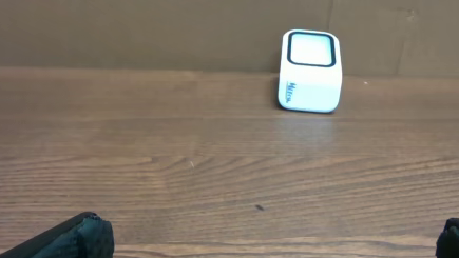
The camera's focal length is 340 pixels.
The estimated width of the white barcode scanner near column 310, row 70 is 8.6 cm.
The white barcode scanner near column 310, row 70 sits 49.4 cm from the camera.
